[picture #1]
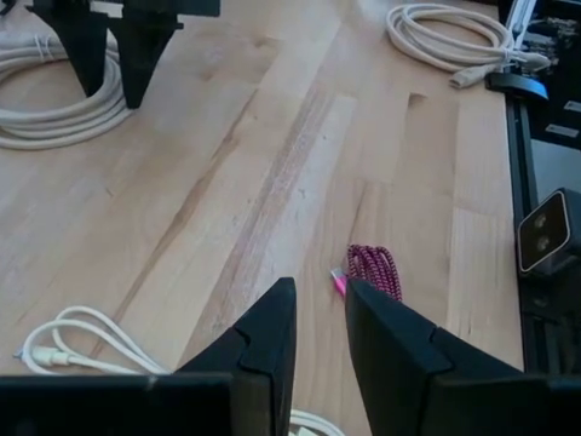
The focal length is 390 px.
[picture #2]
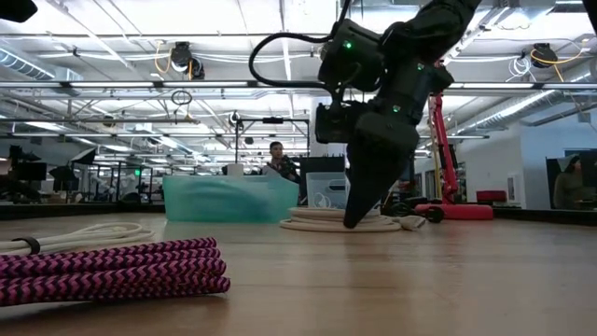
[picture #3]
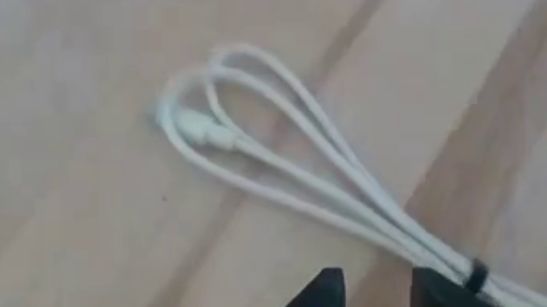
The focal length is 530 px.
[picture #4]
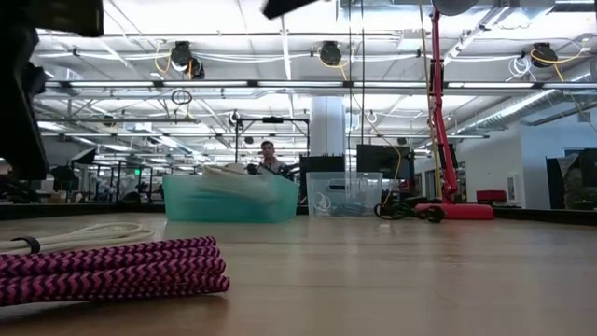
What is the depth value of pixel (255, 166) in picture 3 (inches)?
Approximately 6.4 in
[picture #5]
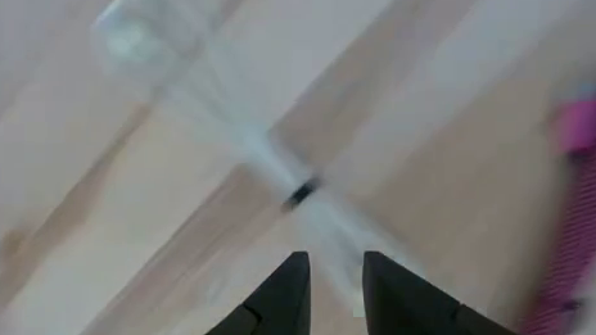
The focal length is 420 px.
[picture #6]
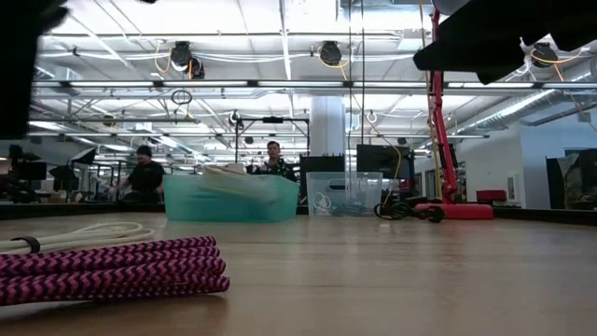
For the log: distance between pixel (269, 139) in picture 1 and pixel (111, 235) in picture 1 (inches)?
Approximately 5.8 in
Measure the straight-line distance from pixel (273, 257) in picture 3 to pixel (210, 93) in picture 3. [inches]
Approximately 2.2 in
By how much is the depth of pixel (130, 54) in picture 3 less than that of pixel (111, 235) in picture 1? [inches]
3.3 in
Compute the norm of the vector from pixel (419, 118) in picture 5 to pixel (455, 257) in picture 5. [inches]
Approximately 2.2 in
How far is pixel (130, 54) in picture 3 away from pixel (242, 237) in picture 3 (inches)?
Approximately 2.7 in
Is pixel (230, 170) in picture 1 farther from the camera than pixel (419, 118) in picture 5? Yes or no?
Yes
